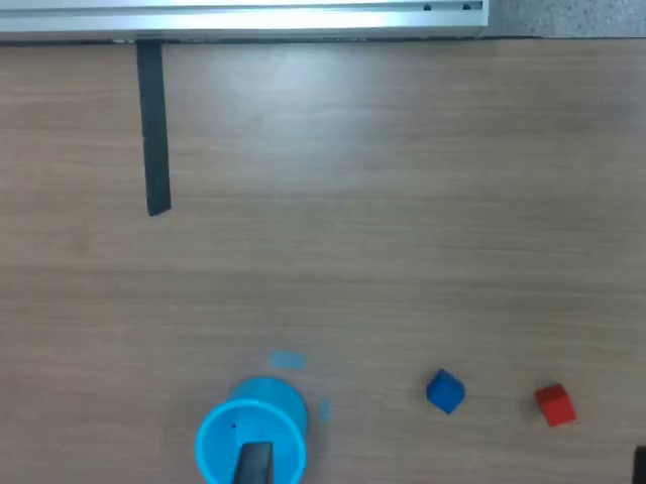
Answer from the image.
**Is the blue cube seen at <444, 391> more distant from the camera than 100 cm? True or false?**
False.

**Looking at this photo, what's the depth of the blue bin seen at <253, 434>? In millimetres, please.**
Approx. 622 mm.

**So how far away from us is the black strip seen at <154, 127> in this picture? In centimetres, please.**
Approx. 57.6 cm.

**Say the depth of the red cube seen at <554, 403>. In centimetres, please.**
Approx. 56.1 cm.

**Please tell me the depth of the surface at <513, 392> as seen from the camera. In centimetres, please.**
Approx. 58.9 cm.

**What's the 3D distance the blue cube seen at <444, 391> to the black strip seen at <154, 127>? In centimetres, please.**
Approx. 36.3 cm.

